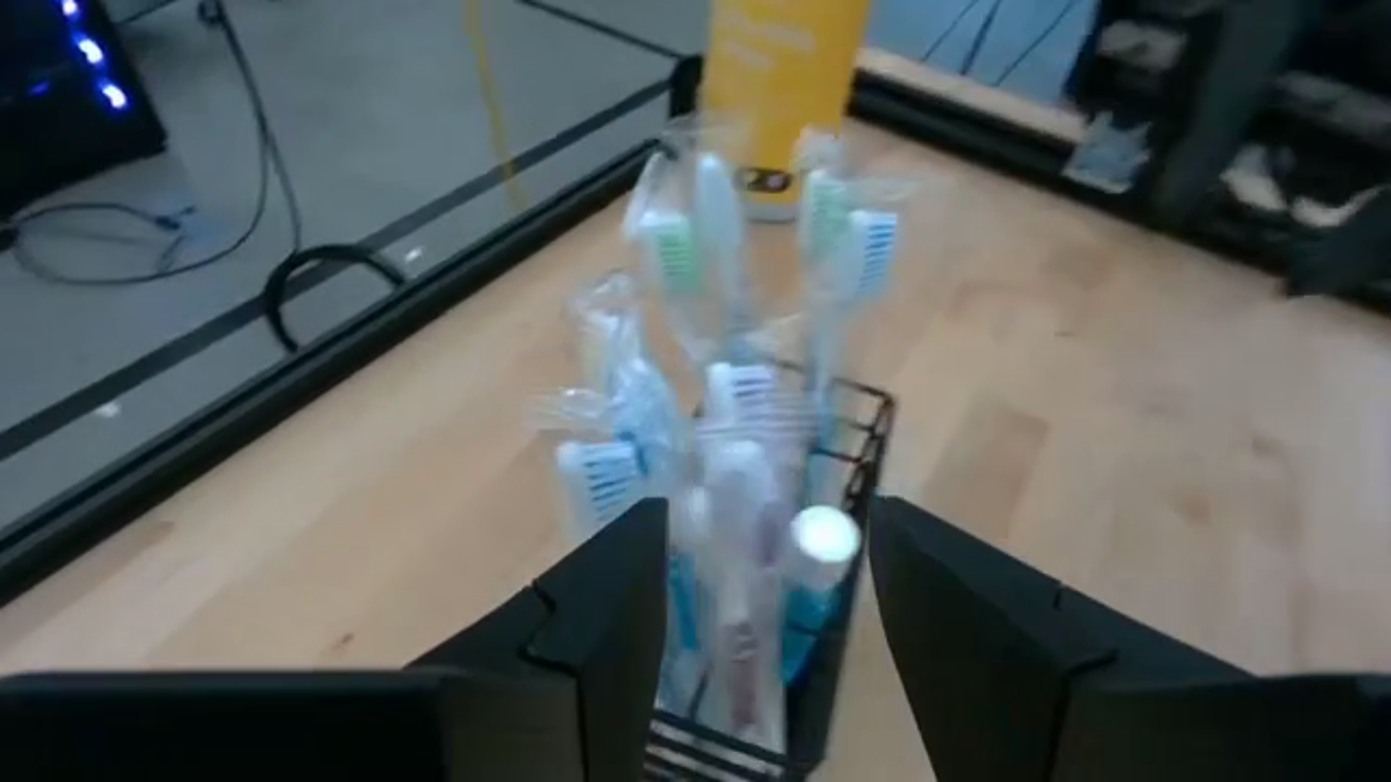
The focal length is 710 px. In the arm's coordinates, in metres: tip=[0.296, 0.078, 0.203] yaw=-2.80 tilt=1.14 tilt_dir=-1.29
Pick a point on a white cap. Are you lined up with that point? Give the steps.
White cap: at (822, 528)
Going straight down, the gripper lands: below the picture
Offset right in the picture ≈ 0.043 m
Offset up in the picture ≈ 0.073 m
Picture right, in the arm's axes = (cos(yaw), sin(yaw)) = (cos(-2.80), sin(-2.80)) = (-0.942, -0.335)
Picture up, in the arm's axes = (-sin(yaw), cos(yaw)) = (0.335, -0.942)
Move = offset right · picture right + offset up · picture up = 0.043 · (-0.942, -0.335) + 0.073 · (0.335, -0.942) = (-0.016, -0.083) m
New position = tip + move = (0.296, 0.078) + (-0.016, -0.083) = (0.280, -0.005) m
Length of the move = √((-0.016)² + (-0.083)²) = 0.085 m
Lined up (within 0.02 m)? 0.085 ≥ 0.02, so no
